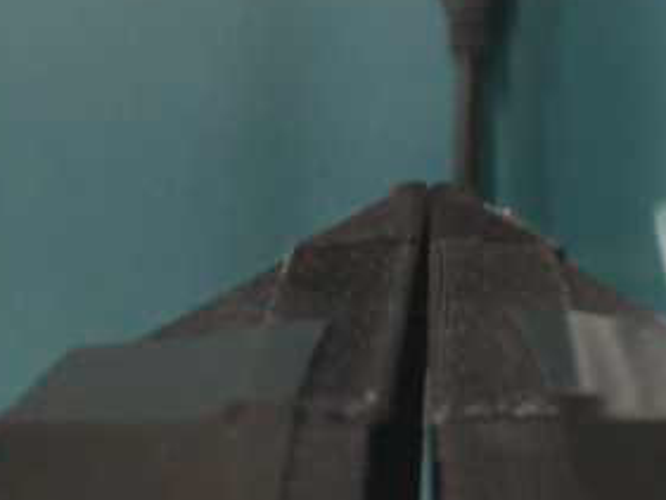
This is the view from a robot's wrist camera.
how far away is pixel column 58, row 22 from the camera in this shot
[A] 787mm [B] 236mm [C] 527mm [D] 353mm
[D]

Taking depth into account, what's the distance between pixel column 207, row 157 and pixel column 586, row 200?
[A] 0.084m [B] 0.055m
[A]

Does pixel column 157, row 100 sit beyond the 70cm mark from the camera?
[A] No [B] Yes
[A]

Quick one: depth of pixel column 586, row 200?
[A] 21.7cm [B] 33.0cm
[B]

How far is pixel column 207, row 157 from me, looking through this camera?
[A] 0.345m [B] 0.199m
[A]

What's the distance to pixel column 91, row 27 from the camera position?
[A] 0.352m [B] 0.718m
[A]

